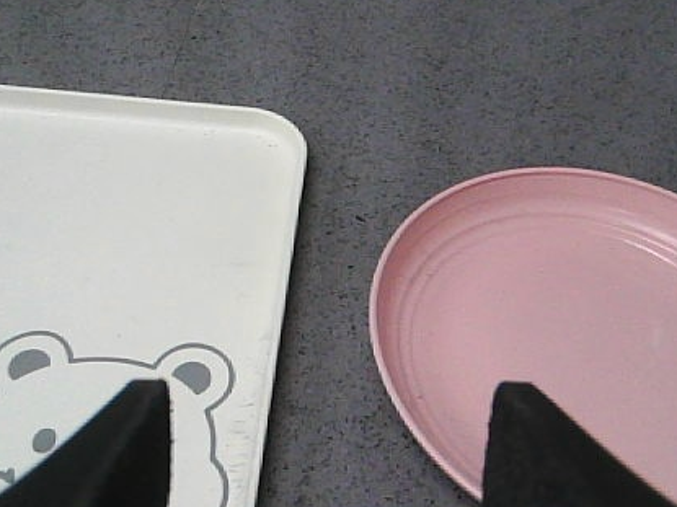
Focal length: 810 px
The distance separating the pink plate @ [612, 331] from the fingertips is 27.9 centimeters.
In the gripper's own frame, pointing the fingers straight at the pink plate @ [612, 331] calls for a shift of 12.9 centimeters right and 10.0 centimeters down.
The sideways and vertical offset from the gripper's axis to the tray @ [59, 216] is 13.3 centimeters left and 6.3 centimeters down.
